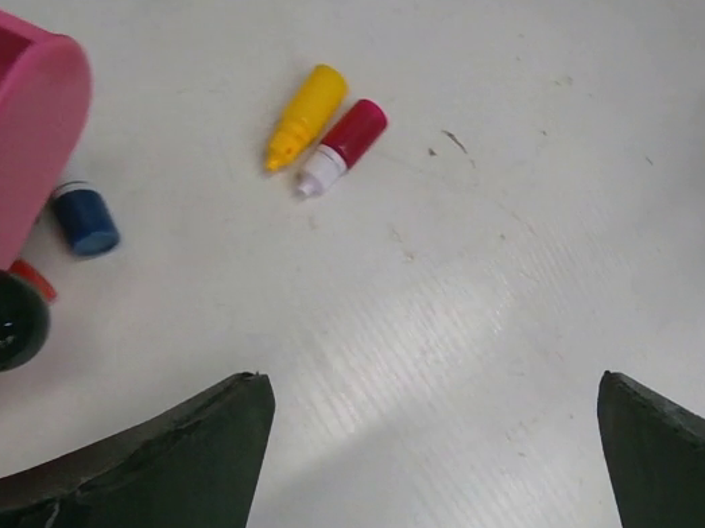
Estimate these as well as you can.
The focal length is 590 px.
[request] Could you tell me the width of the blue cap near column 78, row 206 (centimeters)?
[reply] It's about 2.0 cm across.
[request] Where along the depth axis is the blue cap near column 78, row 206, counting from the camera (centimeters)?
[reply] It's 24.8 cm away.
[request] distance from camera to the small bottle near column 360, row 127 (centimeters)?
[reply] It's 29.3 cm away.
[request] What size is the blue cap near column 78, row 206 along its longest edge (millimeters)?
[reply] It's about 32 mm long.
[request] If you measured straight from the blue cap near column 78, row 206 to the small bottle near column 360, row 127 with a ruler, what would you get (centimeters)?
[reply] roughly 13.2 cm
